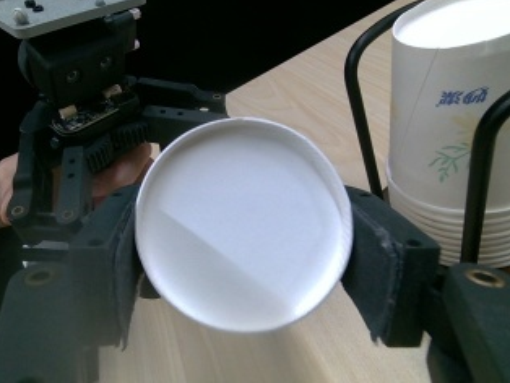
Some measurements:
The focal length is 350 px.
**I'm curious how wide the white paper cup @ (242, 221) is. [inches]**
Approximately 1.9in.

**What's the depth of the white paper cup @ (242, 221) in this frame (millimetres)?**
81mm or so.

